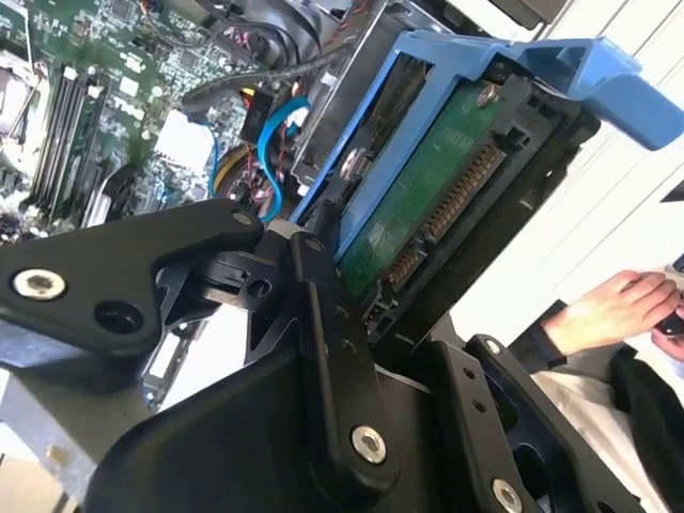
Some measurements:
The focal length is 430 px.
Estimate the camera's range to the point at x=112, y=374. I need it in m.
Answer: Around 0.065 meters
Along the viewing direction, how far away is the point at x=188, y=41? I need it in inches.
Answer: Around 13.6 inches
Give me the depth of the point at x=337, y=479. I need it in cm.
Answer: Around 6.0 centimeters
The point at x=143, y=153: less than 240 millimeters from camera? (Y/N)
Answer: N
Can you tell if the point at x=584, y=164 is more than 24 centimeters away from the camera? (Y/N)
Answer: Y
